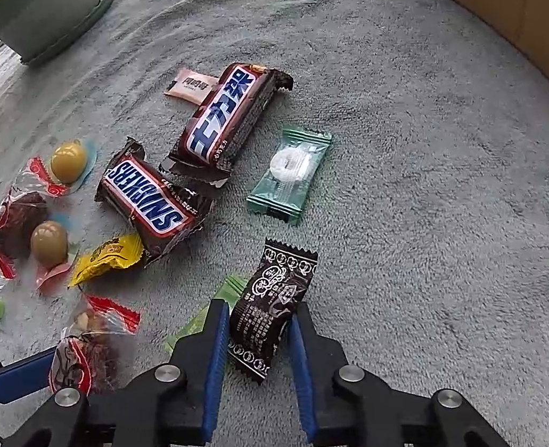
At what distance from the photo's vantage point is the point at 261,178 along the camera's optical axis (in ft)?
0.493

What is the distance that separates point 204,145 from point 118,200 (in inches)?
1.96

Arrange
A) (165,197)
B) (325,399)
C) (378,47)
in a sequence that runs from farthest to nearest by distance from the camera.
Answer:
(378,47) > (165,197) > (325,399)

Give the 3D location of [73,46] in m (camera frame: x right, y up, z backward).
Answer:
(-0.212, 0.193, -0.266)

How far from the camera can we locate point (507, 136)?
128 mm

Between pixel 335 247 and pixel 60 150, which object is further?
pixel 60 150

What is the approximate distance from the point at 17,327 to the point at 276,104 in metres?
0.209

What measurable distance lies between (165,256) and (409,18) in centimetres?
20.4

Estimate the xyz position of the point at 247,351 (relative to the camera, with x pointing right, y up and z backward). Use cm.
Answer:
(-0.9, -4.7, -11.5)

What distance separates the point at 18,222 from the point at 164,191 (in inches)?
4.31

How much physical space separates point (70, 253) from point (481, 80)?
25.2 cm

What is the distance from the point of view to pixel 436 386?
0.101 meters

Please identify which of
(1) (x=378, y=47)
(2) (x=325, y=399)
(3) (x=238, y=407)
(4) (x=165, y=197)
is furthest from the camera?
(1) (x=378, y=47)

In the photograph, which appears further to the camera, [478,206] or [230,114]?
[230,114]

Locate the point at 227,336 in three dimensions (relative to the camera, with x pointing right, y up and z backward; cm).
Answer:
(-1.6, -3.8, -10.7)

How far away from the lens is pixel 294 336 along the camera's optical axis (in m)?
0.103

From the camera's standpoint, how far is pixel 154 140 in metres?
0.176

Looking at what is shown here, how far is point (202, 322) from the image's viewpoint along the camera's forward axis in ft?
0.416

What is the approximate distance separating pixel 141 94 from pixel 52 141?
8.8 cm

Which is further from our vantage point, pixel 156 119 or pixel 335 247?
pixel 156 119

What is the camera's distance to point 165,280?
14.2 cm

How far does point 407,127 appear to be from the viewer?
142 millimetres

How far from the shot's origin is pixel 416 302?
0.115 m
